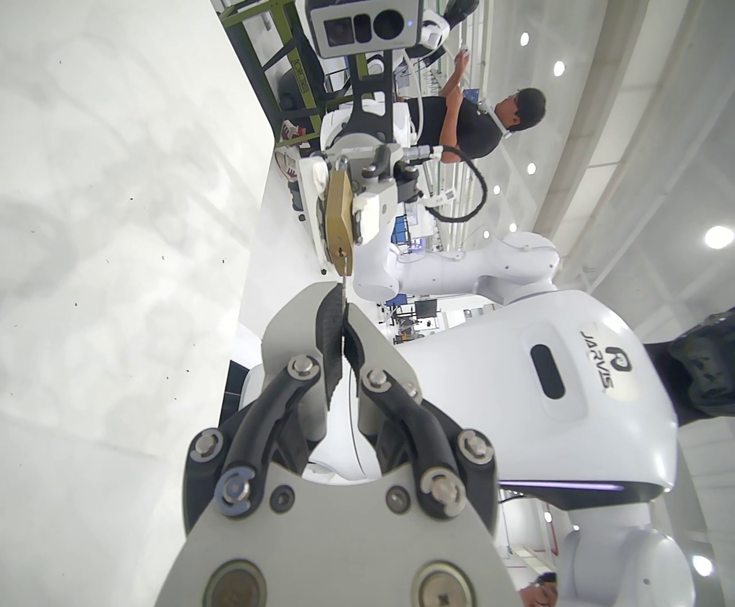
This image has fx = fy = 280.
How far does the lock @ (338,214) lie from the point of view of this shot?
1) 123 millimetres 2) 59 millimetres
1)
what is distance of the surface at (583,102) to the camera
1) 5243 millimetres 2) 3299 millimetres
2)
Depth of the surface at (104,150) from the viewer?
1) 228 millimetres 2) 421 millimetres
1)
